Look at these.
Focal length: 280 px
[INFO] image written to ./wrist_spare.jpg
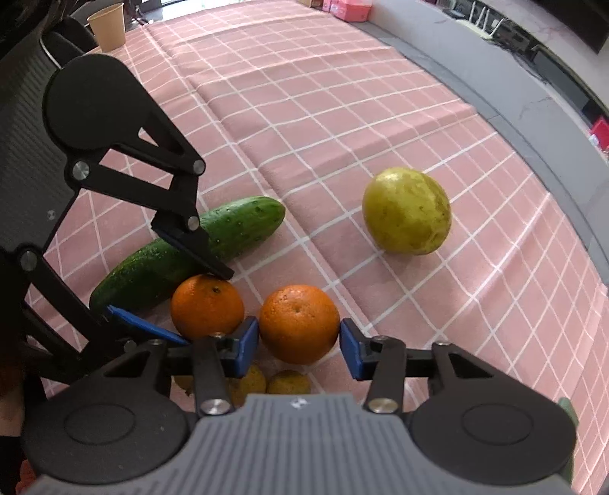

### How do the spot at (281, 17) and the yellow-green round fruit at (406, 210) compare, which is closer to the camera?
the yellow-green round fruit at (406, 210)

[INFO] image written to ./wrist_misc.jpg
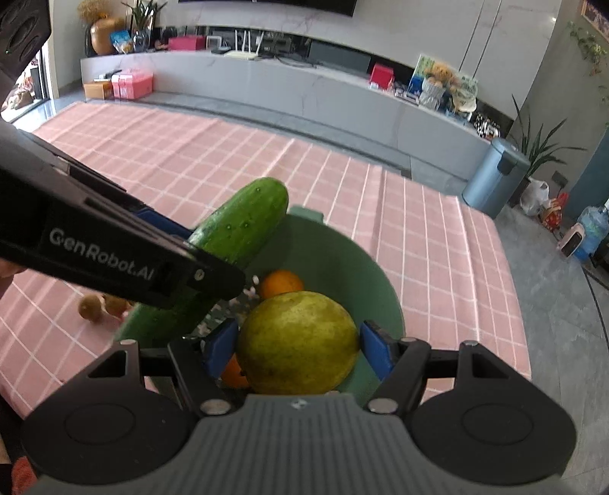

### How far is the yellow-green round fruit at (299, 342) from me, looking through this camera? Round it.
5 in

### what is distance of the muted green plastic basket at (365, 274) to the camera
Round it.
10 in

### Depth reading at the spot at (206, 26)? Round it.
58 in

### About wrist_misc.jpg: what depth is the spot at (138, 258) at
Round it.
3 in

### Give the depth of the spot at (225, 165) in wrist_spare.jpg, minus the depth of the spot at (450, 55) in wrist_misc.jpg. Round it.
-39 in

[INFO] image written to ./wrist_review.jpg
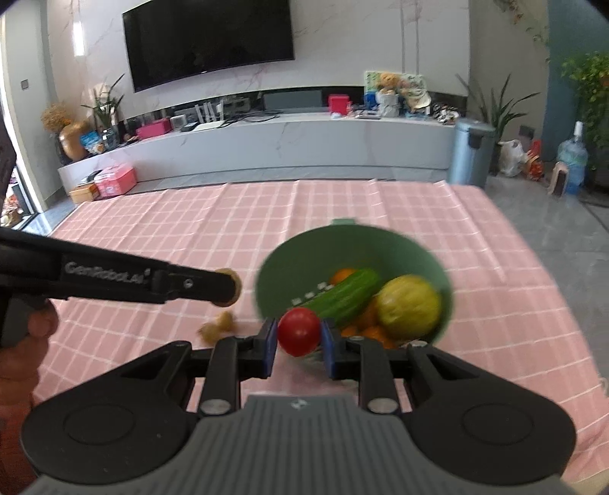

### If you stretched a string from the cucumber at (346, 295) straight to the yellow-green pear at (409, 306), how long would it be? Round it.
2 in

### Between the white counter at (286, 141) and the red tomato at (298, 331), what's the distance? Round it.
68 in

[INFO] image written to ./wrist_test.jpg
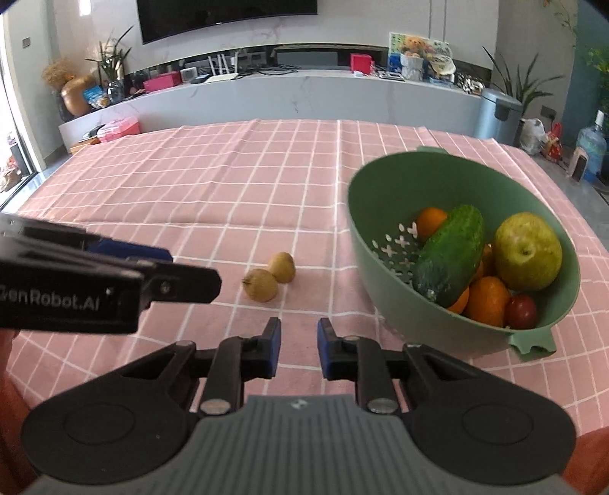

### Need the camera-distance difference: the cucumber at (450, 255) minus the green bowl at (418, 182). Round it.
-5 in

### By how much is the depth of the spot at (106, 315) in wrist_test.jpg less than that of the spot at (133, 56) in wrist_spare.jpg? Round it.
10 in

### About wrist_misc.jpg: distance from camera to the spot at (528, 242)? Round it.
51 in

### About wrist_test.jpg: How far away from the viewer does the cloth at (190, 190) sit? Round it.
14 in

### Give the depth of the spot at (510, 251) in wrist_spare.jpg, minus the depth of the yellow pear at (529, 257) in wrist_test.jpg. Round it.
3 in

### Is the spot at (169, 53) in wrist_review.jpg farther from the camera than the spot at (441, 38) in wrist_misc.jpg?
yep

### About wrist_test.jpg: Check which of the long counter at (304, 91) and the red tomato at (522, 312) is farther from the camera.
the long counter

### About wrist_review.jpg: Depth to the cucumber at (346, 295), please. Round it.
10 in

